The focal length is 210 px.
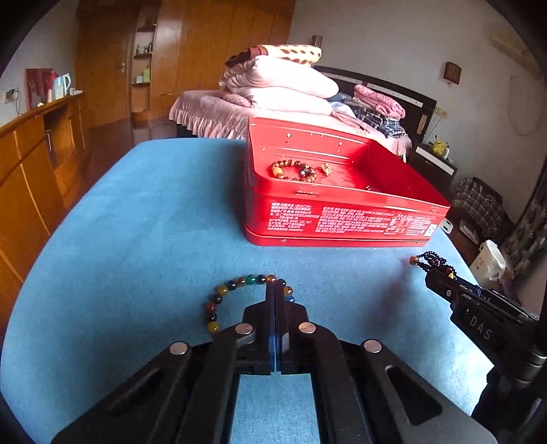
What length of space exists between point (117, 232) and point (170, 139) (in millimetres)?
276

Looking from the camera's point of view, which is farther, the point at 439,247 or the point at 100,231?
the point at 439,247

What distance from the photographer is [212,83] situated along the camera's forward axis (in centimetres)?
262.0

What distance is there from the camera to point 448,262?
22.1 centimetres

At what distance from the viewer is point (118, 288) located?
0.131 metres

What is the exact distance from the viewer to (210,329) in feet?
0.404

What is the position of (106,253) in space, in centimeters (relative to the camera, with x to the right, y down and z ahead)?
(-15.7, 2.0, 15.1)

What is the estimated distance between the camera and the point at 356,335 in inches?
5.40

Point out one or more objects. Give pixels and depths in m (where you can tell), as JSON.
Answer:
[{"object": "black bead necklace", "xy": [433, 259]}, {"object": "wooden sideboard", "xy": [31, 164]}, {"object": "multicoloured bead bracelet", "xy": [222, 293]}, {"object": "brown bead bracelet", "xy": [294, 171]}, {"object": "blue tabletop", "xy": [137, 239], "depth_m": 0.172}, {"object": "open red tin box", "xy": [342, 219], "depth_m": 0.183}]

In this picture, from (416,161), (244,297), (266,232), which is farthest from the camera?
(416,161)

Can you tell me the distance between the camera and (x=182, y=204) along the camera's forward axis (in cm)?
22.0

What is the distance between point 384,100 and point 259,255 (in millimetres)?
1821

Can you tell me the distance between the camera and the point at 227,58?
241.9 centimetres

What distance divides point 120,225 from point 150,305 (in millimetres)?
108

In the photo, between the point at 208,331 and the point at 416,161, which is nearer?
the point at 208,331

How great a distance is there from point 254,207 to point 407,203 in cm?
15.1

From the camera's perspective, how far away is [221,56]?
7.680 ft

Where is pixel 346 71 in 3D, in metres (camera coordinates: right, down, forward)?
(1.011, -2.247, 2.158)
